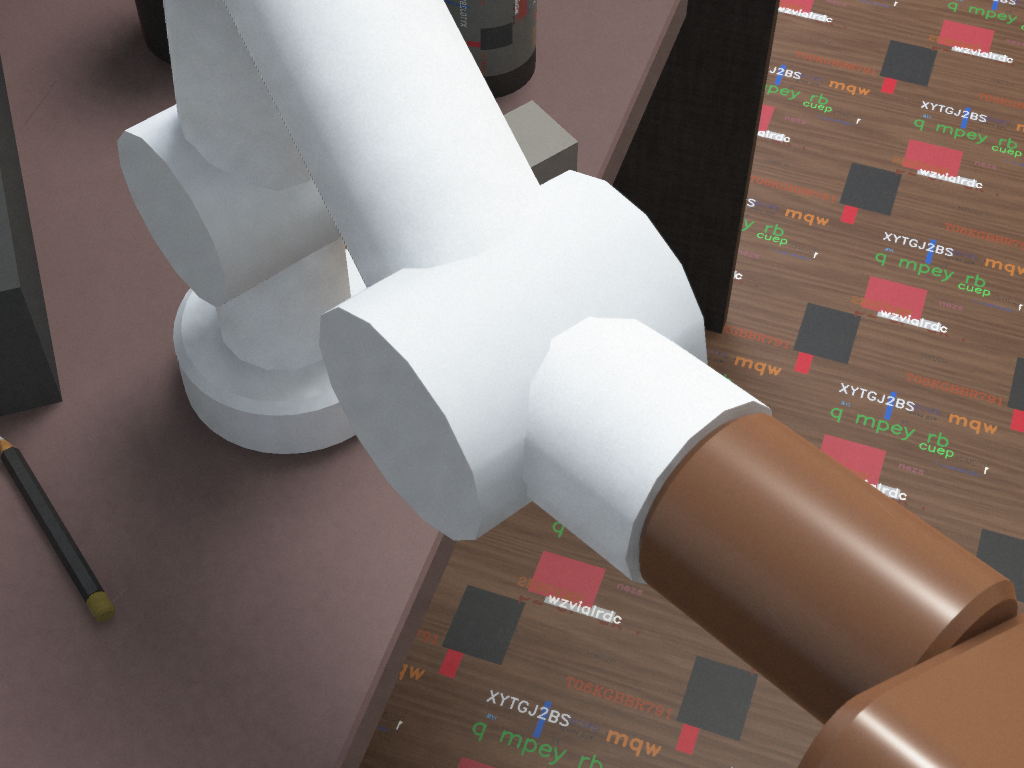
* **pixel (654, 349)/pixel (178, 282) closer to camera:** pixel (654, 349)
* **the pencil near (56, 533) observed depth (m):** 0.643
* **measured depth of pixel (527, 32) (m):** 0.787
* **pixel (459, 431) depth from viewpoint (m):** 0.398
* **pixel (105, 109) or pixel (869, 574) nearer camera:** pixel (869, 574)
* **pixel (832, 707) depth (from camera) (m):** 0.363
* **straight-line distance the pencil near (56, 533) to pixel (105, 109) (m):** 0.252
